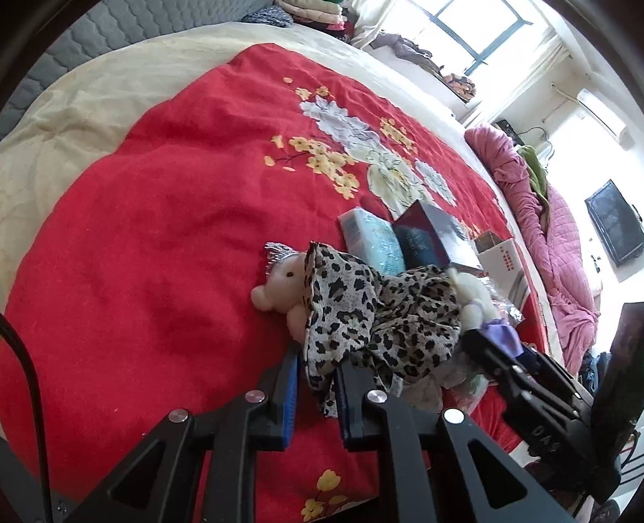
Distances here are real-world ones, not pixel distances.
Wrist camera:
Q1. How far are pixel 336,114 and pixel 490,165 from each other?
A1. 1021 millimetres

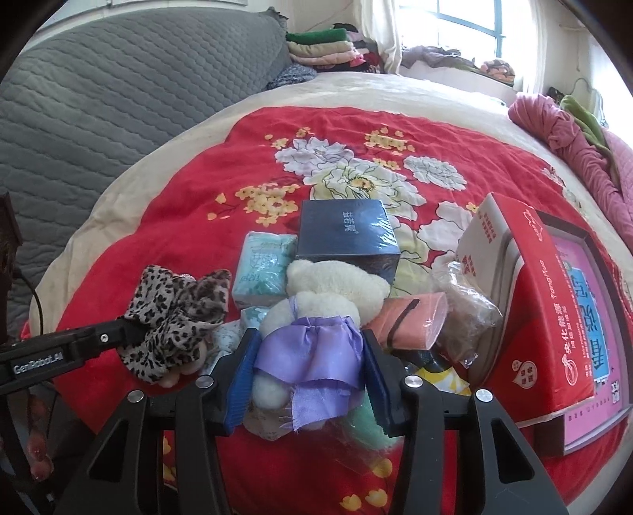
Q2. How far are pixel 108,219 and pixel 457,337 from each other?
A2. 530 millimetres

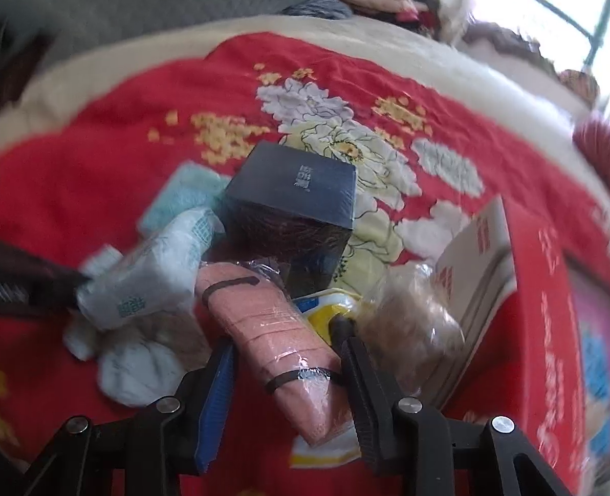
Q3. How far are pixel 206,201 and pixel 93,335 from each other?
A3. 111 millimetres

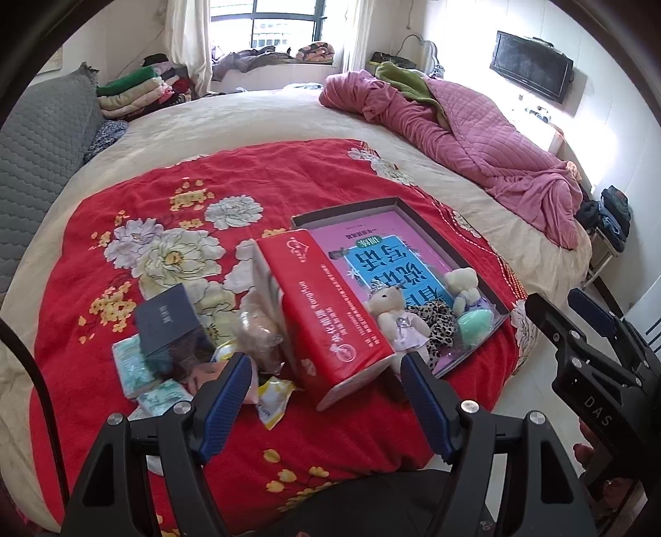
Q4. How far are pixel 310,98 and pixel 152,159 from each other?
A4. 1011 millimetres

